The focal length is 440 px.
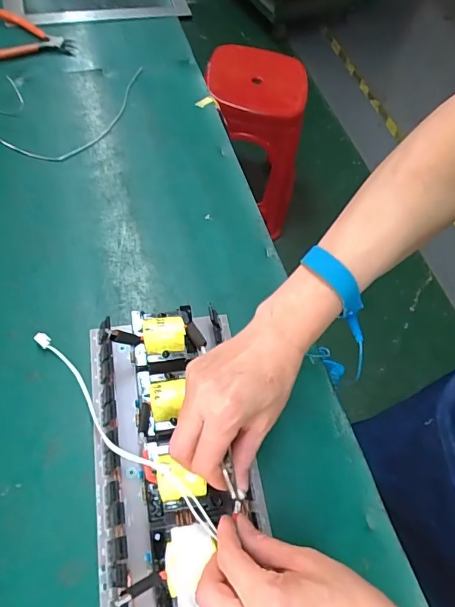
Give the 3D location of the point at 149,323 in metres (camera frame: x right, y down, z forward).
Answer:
(-0.071, 0.018, 0.398)

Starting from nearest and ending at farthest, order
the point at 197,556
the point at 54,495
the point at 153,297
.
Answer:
1. the point at 197,556
2. the point at 54,495
3. the point at 153,297

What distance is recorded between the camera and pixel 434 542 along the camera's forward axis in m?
0.509

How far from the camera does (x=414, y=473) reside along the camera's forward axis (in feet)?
1.792

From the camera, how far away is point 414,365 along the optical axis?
1.387 m

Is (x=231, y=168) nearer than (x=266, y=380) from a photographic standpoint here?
No

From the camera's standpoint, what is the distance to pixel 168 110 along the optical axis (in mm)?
604

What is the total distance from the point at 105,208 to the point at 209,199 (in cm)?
12.7

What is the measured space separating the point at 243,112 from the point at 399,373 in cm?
89.2

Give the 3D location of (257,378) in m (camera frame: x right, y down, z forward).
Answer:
(0.021, 0.053, 0.317)

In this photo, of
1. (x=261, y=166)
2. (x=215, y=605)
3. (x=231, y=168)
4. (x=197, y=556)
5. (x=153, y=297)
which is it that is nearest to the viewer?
(x=215, y=605)

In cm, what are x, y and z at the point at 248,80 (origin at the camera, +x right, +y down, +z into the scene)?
(5.6, -60.4, 117.1)

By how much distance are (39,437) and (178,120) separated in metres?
0.437

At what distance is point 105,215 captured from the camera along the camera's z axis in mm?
514

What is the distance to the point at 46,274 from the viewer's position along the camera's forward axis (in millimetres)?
462

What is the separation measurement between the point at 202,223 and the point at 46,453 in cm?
29.7

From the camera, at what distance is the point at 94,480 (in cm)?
38.2

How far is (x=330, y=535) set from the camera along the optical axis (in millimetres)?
384

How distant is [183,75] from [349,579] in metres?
0.645

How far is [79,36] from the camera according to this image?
0.655 m

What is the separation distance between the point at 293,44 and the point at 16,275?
2208 mm

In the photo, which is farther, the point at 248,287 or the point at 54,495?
the point at 248,287

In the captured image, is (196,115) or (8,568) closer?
(8,568)
